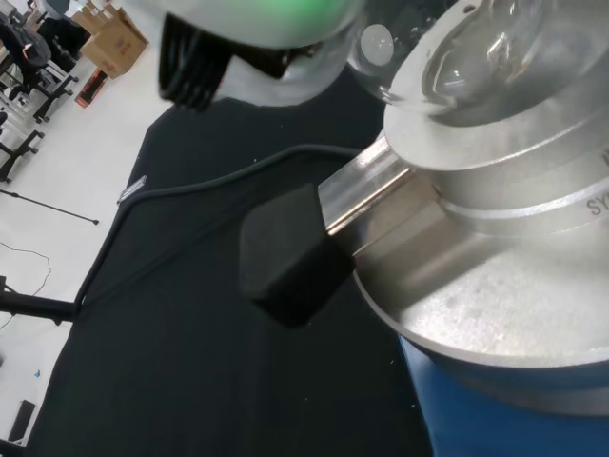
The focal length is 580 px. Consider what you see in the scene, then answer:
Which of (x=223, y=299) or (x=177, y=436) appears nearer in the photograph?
(x=177, y=436)

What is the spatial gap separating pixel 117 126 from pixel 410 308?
453.5 centimetres

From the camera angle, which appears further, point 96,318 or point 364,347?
point 96,318

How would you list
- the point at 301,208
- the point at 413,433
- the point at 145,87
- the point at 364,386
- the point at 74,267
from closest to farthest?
1. the point at 301,208
2. the point at 413,433
3. the point at 364,386
4. the point at 74,267
5. the point at 145,87

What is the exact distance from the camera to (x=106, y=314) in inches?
20.73

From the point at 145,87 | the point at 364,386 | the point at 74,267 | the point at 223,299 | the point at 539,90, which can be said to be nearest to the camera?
the point at 539,90

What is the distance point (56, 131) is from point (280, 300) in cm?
604.4

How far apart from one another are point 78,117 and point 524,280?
5.790 metres

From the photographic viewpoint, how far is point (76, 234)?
140.34 inches

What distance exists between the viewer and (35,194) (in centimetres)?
473.5

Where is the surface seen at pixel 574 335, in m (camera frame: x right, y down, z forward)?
(0.055, 0.022, 0.121)

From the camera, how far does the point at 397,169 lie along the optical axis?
158 mm

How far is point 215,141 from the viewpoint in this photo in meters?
0.611

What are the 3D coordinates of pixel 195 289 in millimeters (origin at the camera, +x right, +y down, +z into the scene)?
(-86, 47, 450)

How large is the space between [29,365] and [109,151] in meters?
1.709

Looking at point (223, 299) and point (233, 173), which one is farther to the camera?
point (233, 173)

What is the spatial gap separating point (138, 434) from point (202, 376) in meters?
0.059

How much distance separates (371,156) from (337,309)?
0.177 meters

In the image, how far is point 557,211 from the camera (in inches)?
5.28

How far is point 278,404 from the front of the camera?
318 millimetres

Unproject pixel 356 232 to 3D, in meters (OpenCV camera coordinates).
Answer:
(0.014, 0.001, 0.164)

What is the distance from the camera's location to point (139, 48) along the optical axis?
5346mm

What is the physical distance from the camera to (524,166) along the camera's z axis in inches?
5.01
